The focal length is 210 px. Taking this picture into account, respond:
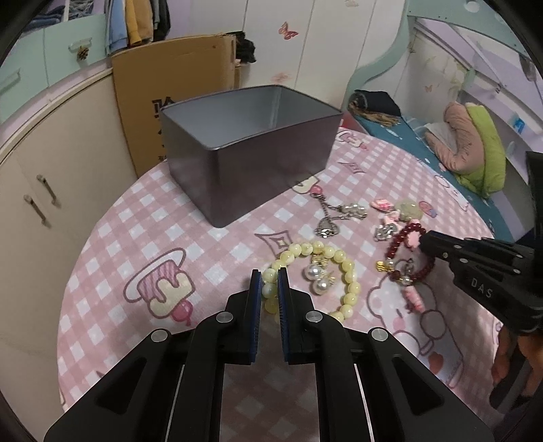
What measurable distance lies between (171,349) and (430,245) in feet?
0.677

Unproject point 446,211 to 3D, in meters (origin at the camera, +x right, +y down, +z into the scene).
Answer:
(0.249, -0.021, 0.213)

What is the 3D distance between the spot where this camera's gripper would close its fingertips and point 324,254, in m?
0.048

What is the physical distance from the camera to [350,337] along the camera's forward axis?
0.218 ft

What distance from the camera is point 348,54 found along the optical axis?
984 millimetres

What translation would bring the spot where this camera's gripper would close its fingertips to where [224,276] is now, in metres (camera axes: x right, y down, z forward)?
(-0.028, -0.002, 0.003)

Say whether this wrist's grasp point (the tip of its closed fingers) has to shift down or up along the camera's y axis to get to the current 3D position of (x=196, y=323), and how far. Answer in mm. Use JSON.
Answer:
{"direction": "down", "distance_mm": 23}

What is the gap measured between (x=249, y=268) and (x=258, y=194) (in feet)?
0.187

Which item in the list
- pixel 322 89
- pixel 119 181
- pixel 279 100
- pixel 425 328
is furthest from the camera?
pixel 322 89

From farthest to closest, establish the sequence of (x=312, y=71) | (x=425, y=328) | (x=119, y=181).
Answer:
(x=312, y=71) > (x=119, y=181) > (x=425, y=328)

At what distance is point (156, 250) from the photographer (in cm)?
13.8

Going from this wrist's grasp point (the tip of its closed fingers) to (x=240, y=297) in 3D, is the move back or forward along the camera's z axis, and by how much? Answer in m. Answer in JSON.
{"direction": "back", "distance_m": 0.035}

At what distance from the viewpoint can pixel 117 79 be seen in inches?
18.67

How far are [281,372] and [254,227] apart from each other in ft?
0.342

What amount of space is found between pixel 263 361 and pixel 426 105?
6.877ft

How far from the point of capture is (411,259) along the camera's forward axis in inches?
6.21

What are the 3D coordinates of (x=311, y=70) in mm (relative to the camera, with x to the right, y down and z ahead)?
(290, -1055, 1108)

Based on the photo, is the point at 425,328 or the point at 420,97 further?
the point at 420,97

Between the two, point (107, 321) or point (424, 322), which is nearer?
point (107, 321)

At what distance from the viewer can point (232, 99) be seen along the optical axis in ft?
0.594

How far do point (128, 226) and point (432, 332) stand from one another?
0.877 ft

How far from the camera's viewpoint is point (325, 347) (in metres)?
0.060

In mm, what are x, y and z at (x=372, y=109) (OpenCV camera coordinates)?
(666, -748, 1071)

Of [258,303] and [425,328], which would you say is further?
[425,328]

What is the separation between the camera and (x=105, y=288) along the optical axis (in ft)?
0.366

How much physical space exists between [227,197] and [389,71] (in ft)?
5.601

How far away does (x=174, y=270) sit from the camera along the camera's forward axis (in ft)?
0.430
